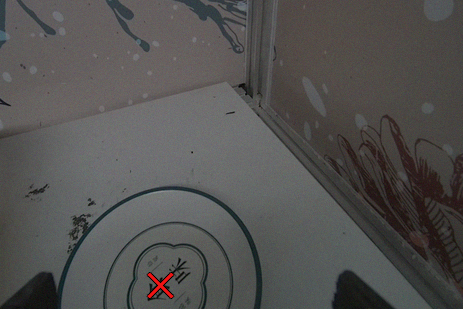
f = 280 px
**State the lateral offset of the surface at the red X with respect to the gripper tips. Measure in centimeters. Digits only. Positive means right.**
-3.0

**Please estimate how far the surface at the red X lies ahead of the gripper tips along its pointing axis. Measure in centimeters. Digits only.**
10.9

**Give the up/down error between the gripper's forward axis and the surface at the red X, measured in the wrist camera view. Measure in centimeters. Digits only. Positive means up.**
-15.5

